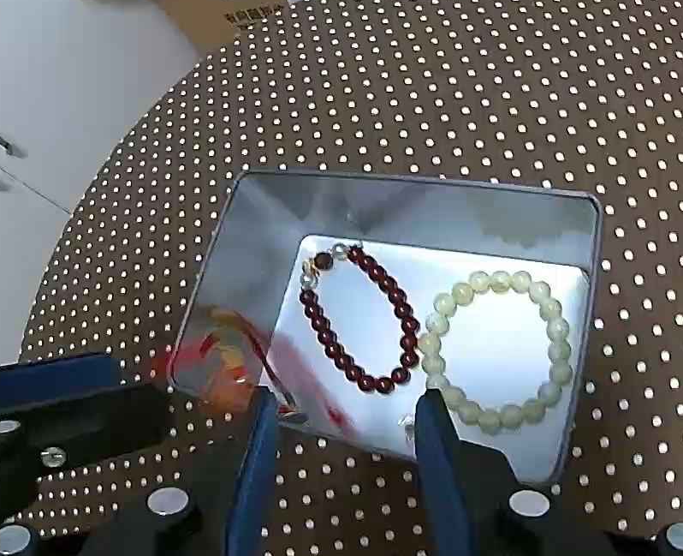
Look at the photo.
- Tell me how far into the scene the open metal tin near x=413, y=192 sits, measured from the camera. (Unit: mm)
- 188 millimetres.
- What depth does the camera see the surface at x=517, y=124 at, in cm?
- 24.3 centimetres.
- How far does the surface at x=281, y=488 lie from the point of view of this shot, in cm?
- 22.2 centimetres.
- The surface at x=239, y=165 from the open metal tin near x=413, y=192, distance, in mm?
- 145 millimetres.
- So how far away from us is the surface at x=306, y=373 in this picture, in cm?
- 23.3 centimetres.
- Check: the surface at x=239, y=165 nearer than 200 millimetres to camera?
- No.
